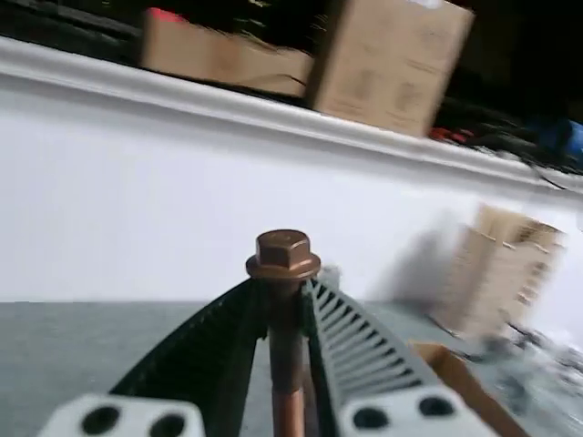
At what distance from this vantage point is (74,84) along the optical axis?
0.472 meters

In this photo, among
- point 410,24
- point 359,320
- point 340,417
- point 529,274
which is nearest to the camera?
point 340,417

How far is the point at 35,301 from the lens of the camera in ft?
1.830

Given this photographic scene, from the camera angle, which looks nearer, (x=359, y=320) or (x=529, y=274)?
(x=359, y=320)

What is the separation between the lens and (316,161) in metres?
0.636

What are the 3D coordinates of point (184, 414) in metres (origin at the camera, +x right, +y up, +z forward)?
(-0.018, -0.034, 0.072)

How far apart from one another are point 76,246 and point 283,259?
1.711 feet

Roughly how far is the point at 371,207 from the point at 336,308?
1.963ft

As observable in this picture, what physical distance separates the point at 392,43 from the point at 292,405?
0.574m

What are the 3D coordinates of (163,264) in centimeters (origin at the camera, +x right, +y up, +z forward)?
(-18.6, -6.6, 60.1)

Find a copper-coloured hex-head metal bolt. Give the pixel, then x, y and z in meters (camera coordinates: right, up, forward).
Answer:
[282,256], at (-0.002, -0.011, 0.119)

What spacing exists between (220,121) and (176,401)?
20.55 inches

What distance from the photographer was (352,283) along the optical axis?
2.392ft

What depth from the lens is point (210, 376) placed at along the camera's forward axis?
86 millimetres

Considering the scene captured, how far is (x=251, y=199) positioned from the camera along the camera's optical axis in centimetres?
61.8

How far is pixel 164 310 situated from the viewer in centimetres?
61.5

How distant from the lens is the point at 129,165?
54.8 centimetres

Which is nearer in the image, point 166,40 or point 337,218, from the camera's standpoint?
point 166,40
